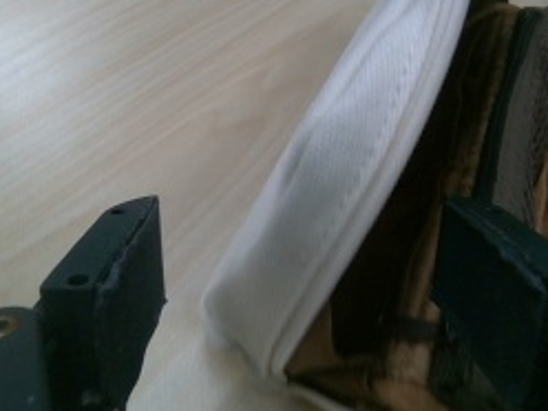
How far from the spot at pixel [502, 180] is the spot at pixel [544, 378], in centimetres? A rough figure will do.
roughly 9 cm

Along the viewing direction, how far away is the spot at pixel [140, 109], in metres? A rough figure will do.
roughly 0.23 m

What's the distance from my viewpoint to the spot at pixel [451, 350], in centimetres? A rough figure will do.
roughly 12 cm

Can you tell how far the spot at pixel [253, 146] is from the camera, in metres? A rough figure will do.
roughly 0.22 m

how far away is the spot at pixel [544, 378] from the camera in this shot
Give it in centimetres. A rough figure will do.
roughly 7 cm

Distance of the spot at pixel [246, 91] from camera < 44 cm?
yes

